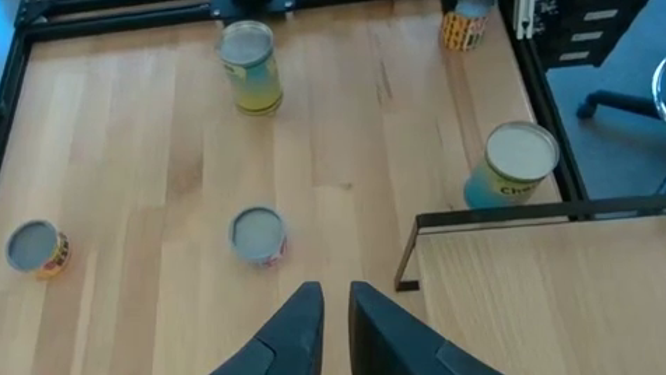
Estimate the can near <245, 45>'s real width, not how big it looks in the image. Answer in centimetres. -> 5.8
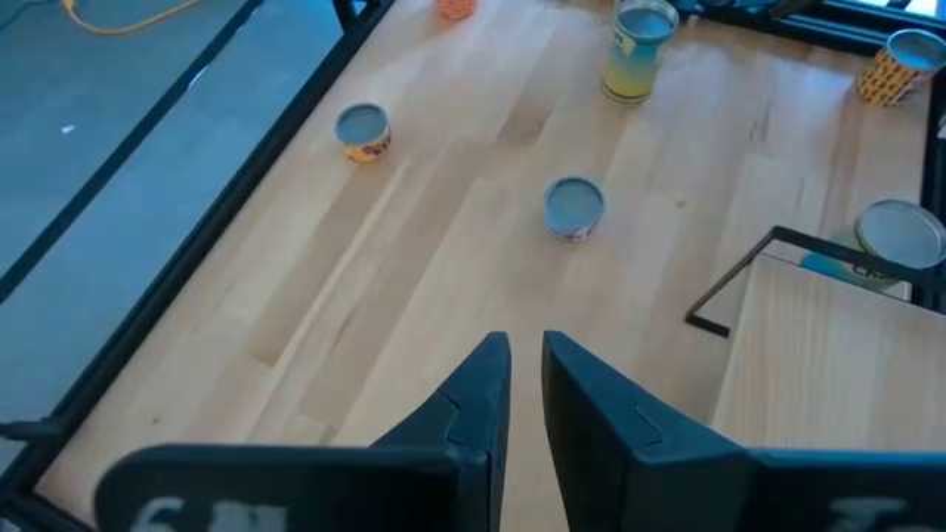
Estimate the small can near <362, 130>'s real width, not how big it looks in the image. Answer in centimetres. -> 5.9
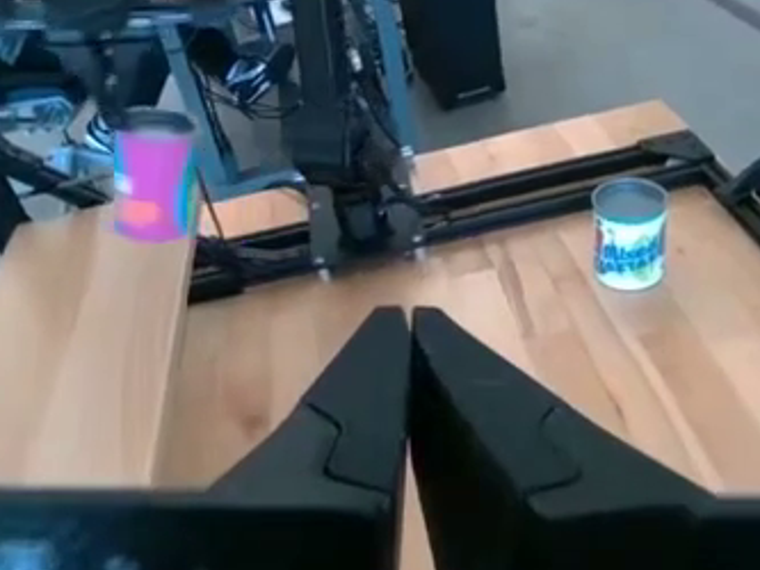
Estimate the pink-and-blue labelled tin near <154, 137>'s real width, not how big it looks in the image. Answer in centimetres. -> 6.0
